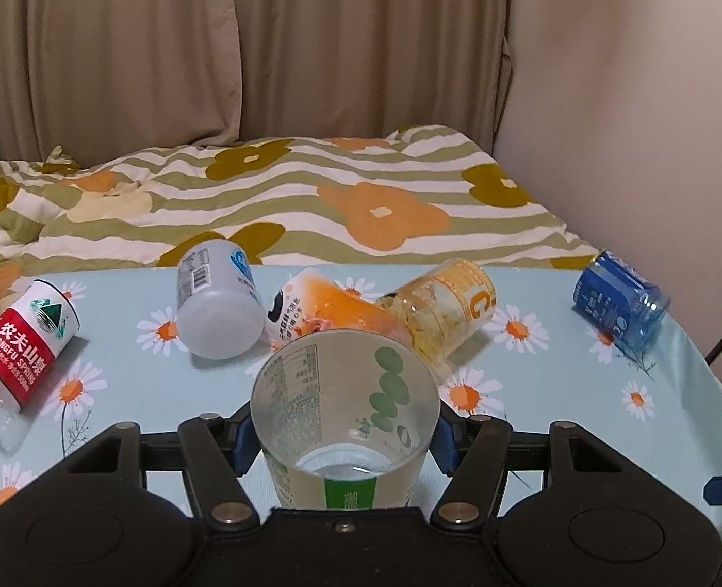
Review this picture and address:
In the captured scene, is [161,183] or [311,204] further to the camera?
[161,183]

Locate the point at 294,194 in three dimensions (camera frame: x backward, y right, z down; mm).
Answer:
(-807, -142, -214)

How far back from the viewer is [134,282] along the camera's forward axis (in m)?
0.328

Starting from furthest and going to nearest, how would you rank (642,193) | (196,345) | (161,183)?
1. (161,183)
2. (642,193)
3. (196,345)

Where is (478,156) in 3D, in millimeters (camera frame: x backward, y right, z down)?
(-1125, 374, -436)

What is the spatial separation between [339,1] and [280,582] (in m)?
1.496

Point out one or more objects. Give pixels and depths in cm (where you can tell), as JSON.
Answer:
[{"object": "white cup", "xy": [217, 306], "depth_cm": 23.8}, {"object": "green-labelled cup", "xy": [346, 411]}, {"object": "blue cup", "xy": [619, 304], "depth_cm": 28.8}, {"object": "orange cup", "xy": [325, 309], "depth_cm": 23.0}, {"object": "yellow cup", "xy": [444, 312], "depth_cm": 24.2}, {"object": "red-labelled bottle", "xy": [16, 354], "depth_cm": 18.5}]

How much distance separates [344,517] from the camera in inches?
2.32

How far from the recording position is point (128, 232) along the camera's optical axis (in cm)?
75.2

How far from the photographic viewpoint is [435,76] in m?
1.358

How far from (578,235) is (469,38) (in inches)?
33.39

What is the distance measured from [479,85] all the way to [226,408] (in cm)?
148.6

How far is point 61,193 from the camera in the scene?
0.778m

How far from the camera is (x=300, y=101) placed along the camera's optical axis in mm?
1300

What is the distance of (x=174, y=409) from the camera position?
225 mm

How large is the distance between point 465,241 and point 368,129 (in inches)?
34.56

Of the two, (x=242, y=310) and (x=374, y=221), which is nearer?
(x=242, y=310)

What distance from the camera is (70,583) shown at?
0.031 metres
